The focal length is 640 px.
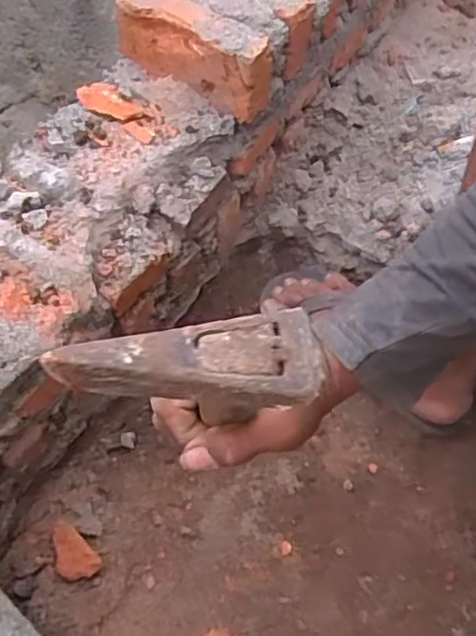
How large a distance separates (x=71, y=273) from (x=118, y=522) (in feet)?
0.823

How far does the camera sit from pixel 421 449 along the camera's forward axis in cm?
67.9

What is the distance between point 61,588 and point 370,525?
0.288 metres

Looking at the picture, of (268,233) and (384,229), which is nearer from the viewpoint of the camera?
(384,229)

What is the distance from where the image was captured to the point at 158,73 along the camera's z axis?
59.6cm

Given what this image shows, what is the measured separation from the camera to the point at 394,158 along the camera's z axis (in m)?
0.724

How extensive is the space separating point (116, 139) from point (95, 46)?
204 mm

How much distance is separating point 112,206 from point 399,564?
417 millimetres

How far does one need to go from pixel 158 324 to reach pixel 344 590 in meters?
0.294

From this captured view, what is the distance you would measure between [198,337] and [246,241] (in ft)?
1.692

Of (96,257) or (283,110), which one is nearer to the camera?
(96,257)

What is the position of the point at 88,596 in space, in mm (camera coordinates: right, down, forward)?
(-129, 236, 577)

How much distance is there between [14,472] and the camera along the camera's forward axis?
1.792 ft

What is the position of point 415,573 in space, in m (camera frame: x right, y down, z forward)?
(0.160, 0.228, 0.620)

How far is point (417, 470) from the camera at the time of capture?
0.670 meters

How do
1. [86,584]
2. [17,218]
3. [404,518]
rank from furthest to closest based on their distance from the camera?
1. [404,518]
2. [86,584]
3. [17,218]

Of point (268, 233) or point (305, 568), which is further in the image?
point (268, 233)

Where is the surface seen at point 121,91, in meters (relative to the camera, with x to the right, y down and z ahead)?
(-0.111, -0.214, 0.583)

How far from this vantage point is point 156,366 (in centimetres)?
23.2

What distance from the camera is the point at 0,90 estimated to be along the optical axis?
795mm

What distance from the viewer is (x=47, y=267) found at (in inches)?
19.46

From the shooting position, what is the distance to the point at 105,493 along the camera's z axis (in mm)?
624

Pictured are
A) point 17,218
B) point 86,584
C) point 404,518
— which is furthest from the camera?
point 404,518
